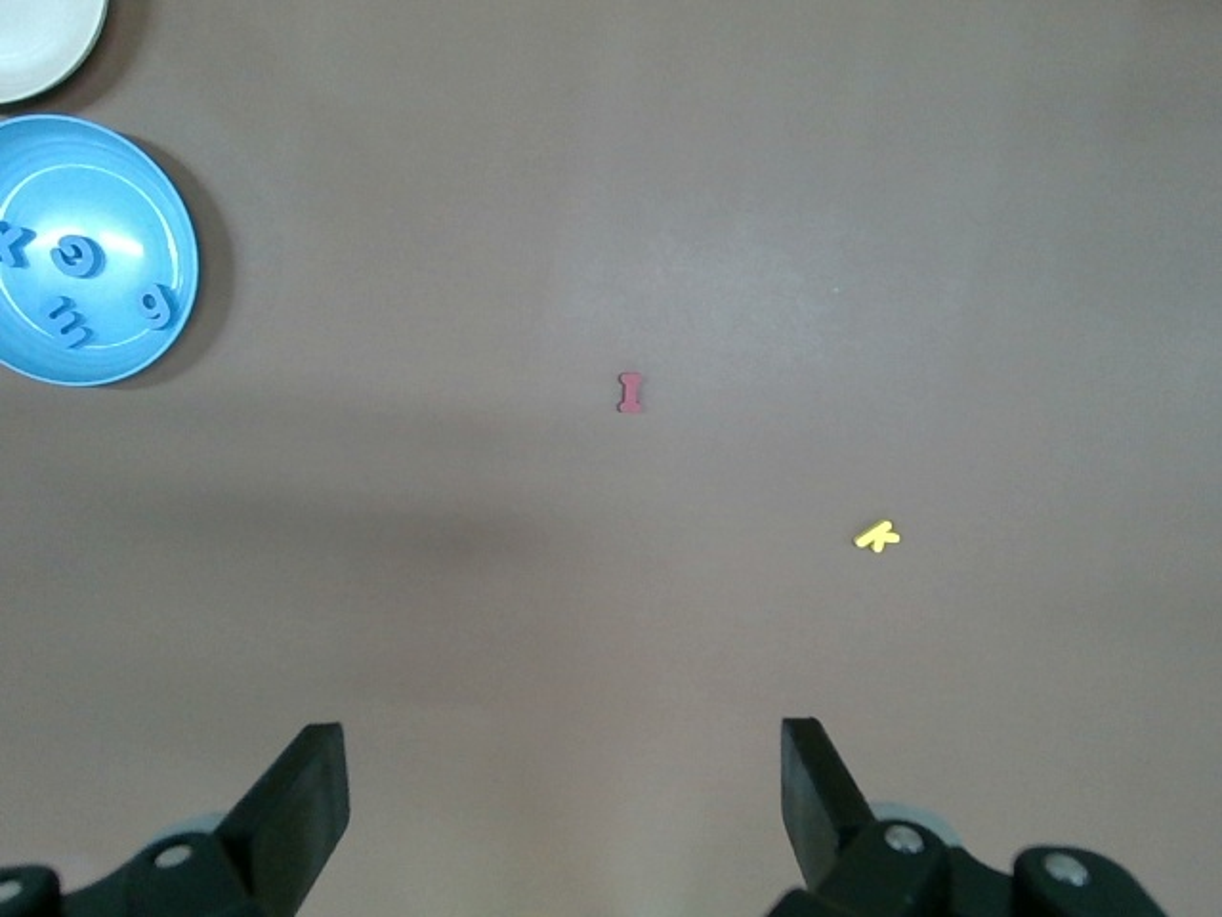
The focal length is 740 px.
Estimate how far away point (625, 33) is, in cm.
56.1
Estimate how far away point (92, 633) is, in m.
0.634
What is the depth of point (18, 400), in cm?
59.9
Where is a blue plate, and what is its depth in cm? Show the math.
Position in the image: (100, 253)
Opposite edges: (99, 127), (99, 383)
Size in pixels = 383 − 127 = 256 px
True size ≈ 19.2 cm
Depth = focal length × true size ÷ size in pixels = 740 × 19.2 ÷ 256 = 55.5 cm
